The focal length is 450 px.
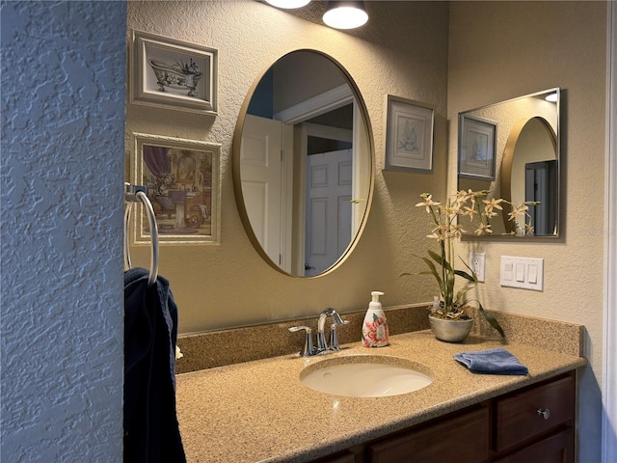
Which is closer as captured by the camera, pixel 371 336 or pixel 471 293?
pixel 371 336

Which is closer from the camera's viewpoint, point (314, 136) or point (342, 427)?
point (342, 427)

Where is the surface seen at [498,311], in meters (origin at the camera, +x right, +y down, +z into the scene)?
(0.72, 0.30, 1.70)

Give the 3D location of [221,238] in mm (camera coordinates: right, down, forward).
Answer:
(-262, 22, 1347)

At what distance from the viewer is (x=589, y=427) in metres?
1.46

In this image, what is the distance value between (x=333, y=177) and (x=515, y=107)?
0.72 meters

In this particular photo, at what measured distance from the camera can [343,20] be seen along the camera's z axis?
1.51m

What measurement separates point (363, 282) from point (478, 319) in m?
0.49

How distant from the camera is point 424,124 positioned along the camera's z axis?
5.97 feet

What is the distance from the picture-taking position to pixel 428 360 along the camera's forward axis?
1402mm

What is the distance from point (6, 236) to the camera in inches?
17.6

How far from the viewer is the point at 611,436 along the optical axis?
1.40m

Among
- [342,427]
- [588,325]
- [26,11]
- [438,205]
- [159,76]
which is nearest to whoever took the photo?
[26,11]

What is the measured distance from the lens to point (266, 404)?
1051 millimetres

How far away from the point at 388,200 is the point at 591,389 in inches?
36.2

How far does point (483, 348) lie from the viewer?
5.08ft

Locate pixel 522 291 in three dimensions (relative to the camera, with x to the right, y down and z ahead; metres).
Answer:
(0.78, 0.22, 1.63)

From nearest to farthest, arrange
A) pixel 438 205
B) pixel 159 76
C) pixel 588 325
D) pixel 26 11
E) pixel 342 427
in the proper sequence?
pixel 26 11 < pixel 342 427 < pixel 159 76 < pixel 588 325 < pixel 438 205

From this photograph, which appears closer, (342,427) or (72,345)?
(72,345)

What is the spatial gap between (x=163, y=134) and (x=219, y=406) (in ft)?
2.41

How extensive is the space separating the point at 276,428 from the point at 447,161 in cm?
137

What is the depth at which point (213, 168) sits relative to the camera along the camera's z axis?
52.1 inches

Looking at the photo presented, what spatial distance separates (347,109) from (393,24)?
0.42 meters
